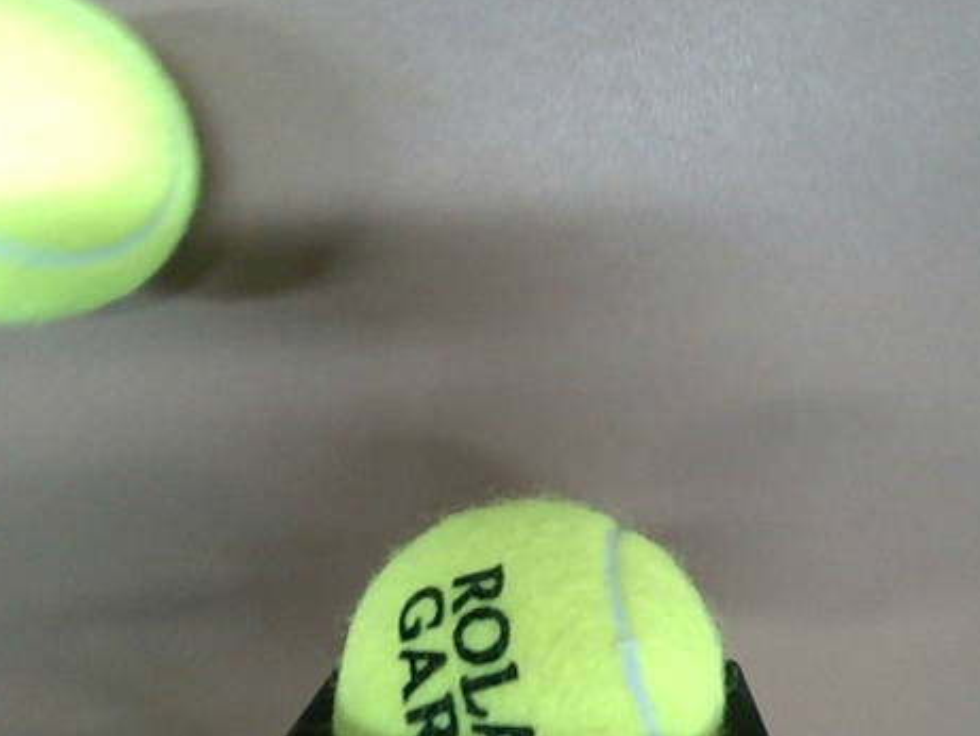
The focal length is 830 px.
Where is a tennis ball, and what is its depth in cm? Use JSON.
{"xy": [528, 720], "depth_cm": 11.1}
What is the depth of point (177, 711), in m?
0.220
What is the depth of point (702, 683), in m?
0.124
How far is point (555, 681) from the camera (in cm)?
11.3
